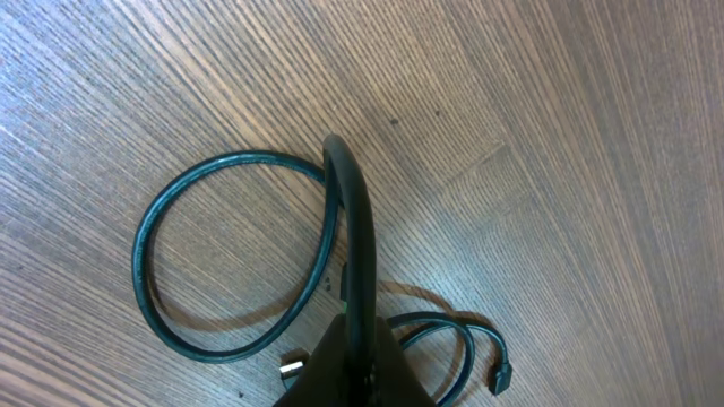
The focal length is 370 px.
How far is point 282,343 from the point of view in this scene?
0.633 feet

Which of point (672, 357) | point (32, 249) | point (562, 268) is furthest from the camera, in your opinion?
point (672, 357)

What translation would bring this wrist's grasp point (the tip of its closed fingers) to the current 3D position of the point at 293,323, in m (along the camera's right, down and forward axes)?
(-0.035, 0.028, 0.095)

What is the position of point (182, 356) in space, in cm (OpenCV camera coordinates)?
(-8.9, 7.5, 18.0)

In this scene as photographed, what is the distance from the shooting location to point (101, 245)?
0.488ft

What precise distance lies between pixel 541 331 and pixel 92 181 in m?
0.268

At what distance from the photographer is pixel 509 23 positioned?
0.522 ft

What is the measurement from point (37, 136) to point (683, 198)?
342 mm

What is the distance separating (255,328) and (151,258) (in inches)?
2.39

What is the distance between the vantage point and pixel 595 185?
0.210 meters

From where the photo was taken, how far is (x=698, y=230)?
253 millimetres

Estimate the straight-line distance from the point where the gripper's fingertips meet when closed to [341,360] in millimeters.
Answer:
27

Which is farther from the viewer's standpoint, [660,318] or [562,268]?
[660,318]

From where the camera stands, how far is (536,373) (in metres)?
0.266

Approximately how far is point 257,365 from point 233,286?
0.052m

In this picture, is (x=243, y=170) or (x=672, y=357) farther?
(x=672, y=357)

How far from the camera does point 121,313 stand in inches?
6.41

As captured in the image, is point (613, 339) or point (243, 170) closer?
point (243, 170)

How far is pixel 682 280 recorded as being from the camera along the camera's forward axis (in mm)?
271

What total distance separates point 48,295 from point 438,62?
0.191 metres

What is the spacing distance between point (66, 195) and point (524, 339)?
0.265m

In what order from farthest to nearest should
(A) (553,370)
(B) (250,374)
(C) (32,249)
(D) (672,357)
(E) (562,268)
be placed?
(D) (672,357), (A) (553,370), (E) (562,268), (B) (250,374), (C) (32,249)

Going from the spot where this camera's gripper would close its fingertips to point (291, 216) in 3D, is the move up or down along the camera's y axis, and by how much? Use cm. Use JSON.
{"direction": "up", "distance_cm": 2.8}

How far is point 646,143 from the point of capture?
0.208 meters

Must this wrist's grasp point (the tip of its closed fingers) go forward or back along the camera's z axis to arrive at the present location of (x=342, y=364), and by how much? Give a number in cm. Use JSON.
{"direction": "back", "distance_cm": 2.7}

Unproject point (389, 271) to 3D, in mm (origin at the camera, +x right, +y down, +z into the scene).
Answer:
(14, 35, 194)

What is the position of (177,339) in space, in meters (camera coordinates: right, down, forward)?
(-0.088, 0.064, 0.172)
